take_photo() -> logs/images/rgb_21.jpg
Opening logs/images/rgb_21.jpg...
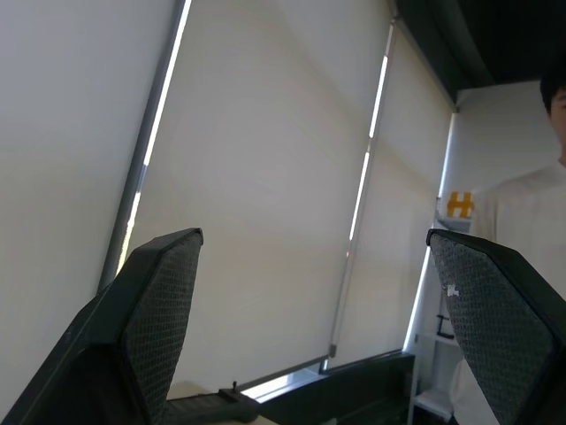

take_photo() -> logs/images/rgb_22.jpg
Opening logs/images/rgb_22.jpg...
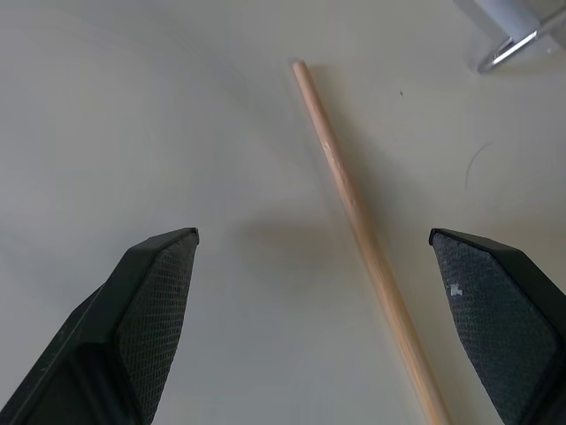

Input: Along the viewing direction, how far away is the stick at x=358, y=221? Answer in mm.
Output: 129 mm
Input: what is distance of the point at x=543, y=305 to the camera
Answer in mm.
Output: 62 mm
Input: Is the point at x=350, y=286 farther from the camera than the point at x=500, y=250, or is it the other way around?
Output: the point at x=350, y=286
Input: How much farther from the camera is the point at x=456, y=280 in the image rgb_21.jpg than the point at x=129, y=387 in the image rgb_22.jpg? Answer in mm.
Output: 29 mm
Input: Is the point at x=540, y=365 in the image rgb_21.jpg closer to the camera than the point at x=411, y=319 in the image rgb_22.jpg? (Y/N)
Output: Y
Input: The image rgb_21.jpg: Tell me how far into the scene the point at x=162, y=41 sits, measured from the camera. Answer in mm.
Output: 845 mm
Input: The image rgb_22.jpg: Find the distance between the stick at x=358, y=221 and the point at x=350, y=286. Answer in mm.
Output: 24 mm
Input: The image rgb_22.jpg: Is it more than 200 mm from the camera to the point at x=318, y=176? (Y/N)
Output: N
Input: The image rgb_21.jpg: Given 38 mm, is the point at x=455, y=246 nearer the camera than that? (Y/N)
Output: N
